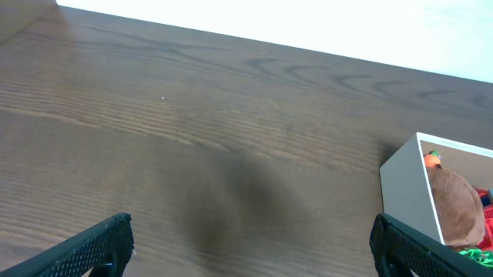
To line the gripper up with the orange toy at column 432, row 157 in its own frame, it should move 271 mm to the right and 112 mm down.
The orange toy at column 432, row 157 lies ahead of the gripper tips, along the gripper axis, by 245 mm.
